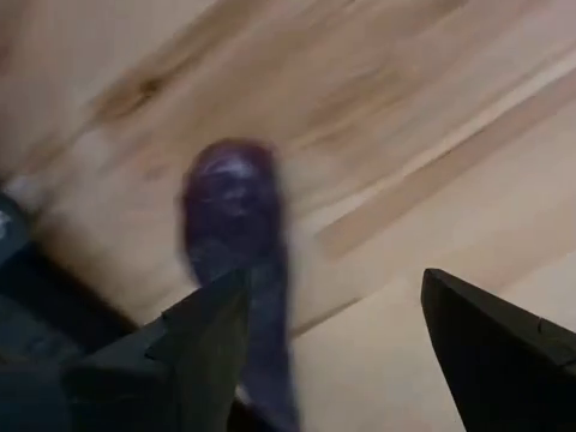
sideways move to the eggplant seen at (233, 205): Left 4 cm.
